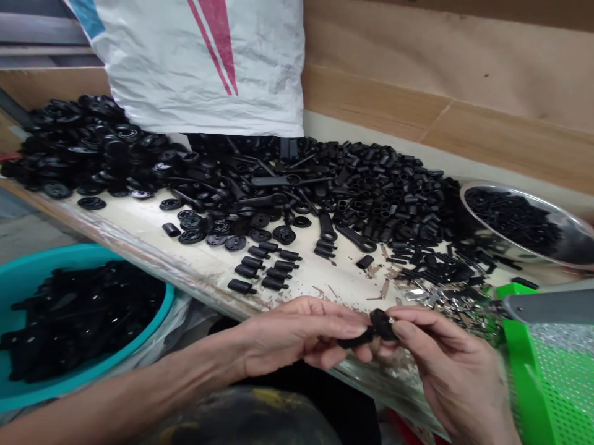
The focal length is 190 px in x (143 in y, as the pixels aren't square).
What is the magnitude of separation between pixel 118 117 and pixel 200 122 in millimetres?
154

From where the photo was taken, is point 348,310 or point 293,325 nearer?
point 293,325

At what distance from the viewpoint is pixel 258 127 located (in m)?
0.400

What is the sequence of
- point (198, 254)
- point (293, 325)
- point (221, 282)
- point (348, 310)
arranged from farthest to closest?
point (198, 254)
point (221, 282)
point (348, 310)
point (293, 325)

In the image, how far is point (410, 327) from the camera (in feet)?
0.542

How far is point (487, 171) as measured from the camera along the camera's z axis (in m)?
0.454

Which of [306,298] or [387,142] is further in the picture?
[387,142]

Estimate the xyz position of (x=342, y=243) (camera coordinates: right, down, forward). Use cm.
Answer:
(8.7, 5.1, 36.0)

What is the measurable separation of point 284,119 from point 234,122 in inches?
4.27

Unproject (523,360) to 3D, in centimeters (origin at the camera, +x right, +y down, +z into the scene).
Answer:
(29.7, 23.9, 24.2)

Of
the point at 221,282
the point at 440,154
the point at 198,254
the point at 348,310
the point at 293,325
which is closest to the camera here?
the point at 293,325

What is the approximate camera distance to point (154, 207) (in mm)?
363

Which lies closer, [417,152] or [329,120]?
[417,152]

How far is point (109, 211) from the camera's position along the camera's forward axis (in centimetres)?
35.0

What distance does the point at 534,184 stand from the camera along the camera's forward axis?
0.429 m

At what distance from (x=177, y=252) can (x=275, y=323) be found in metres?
0.225

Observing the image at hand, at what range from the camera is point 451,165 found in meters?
0.477

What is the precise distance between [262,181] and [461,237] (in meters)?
0.442

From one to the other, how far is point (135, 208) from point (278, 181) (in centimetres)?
26.5

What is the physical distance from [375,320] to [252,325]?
0.112 m

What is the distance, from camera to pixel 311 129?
0.589m

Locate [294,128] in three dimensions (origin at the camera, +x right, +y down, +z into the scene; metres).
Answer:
(-0.004, -0.286, 0.442)

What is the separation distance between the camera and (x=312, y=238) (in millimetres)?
361
